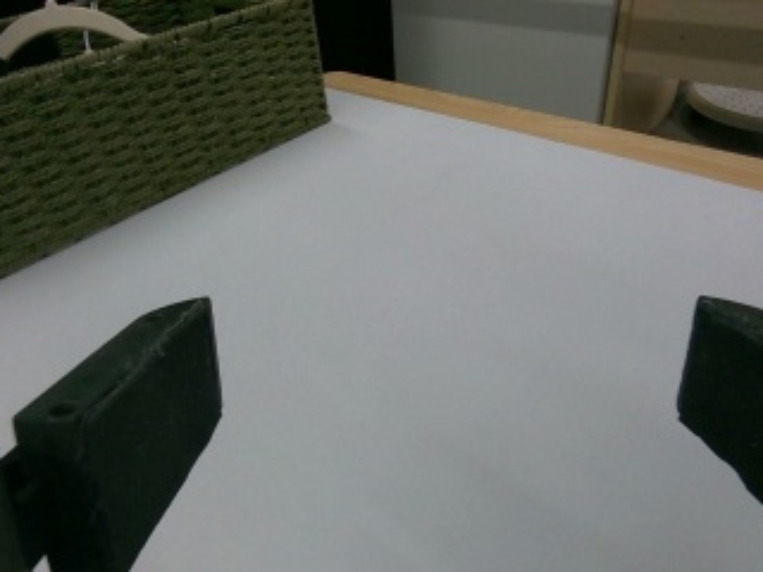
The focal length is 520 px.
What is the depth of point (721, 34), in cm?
120.2
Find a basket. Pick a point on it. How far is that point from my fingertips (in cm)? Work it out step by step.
Where the fingertips would meet: pixel (443, 315), depth ~ 11.2 cm
Basket: pixel (113, 153), depth ~ 39.2 cm
Forward = object depth - fingertip depth = 39.2 - 11.2 = 28.0 cm
Right of the fingertips ~ -22.8 cm
Down from the fingertips ~ -10.7 cm
Distance = sqrt(forward**2 + right**2 + down**2) = sqrt(28.0**2 + (-22.8)**2 + (-10.7)**2) = 37.7 cm
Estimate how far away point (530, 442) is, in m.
0.228
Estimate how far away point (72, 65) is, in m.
0.352
